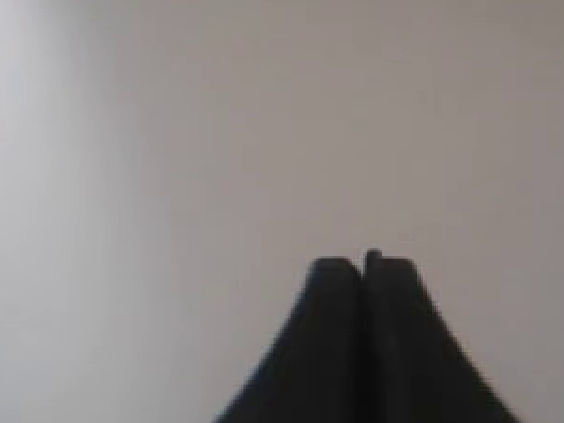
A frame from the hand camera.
Estimate, in the real 3D scene, the distance from the point at (x=525, y=418) to the point at (x=538, y=311). Answer in inches. Answer in JSON.
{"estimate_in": 1.7}
Depth to the point at (x=314, y=226), please. Answer in inches. Answer in JSON.
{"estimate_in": 13.9}
Which is nearest the camera out of the point at (x=243, y=181) and the point at (x=489, y=15)? Answer in JSON.
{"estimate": "point at (x=243, y=181)"}
